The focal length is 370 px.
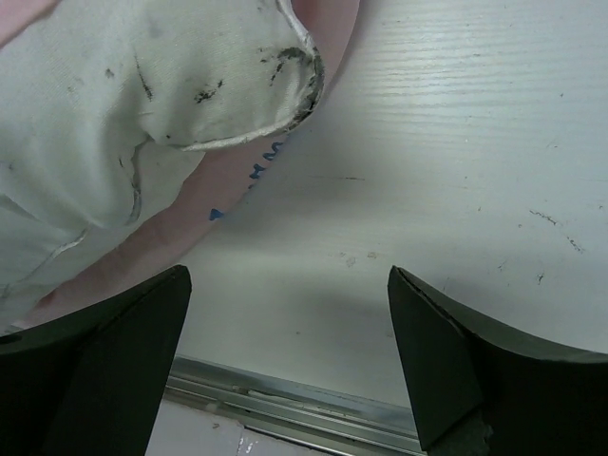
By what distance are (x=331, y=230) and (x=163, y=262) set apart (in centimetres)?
14.2

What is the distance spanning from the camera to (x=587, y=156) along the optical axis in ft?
0.657

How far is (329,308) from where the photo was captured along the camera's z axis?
263 mm

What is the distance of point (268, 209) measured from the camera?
0.865ft

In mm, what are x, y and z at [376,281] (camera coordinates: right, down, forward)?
(48, 32, 249)

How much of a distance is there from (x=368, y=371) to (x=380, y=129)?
165 millimetres

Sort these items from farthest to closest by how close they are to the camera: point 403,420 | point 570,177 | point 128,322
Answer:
point 403,420
point 570,177
point 128,322

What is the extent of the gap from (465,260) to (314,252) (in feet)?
0.319

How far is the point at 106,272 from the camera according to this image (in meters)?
0.300

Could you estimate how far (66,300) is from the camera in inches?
11.67

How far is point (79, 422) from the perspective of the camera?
77 mm

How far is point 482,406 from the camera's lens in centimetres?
7.3

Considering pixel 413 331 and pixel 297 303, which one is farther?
pixel 297 303

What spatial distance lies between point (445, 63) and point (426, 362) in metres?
0.179

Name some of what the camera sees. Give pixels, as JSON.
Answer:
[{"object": "pillow", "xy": [142, 86]}]

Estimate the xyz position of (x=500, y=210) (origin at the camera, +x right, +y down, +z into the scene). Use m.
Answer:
(0.116, -0.014, 0.218)

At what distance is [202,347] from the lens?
303mm
